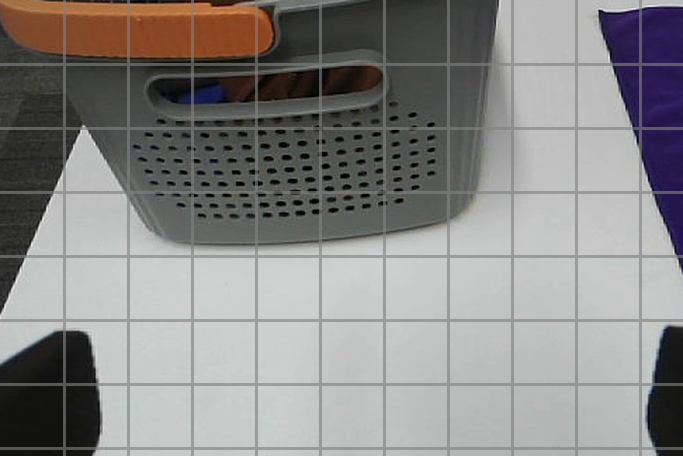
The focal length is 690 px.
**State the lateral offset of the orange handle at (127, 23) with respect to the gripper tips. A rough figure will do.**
left by 11 centimetres

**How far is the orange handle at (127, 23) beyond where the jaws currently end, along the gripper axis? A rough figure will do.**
about 23 centimetres

